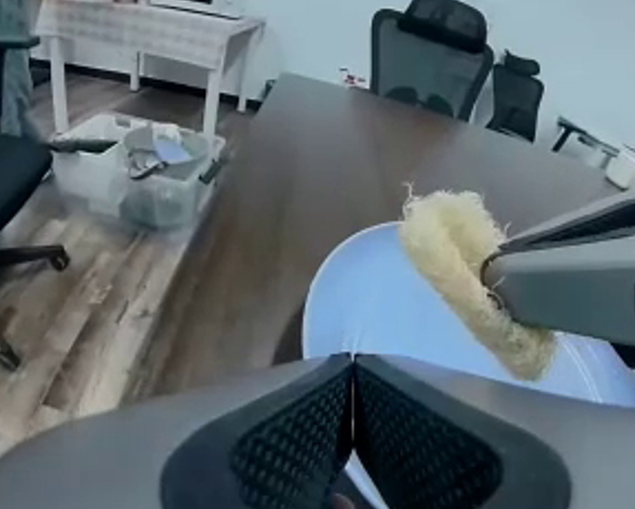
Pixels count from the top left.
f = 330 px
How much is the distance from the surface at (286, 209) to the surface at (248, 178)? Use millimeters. roughly 60 mm
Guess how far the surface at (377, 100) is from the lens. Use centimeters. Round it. About 69 cm.
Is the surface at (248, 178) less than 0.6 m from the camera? Yes
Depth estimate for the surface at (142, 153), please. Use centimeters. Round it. Close to 121 cm.
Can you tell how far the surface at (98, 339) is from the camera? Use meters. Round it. The depth is 0.96 m.
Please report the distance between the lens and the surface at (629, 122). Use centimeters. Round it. Around 237 cm.
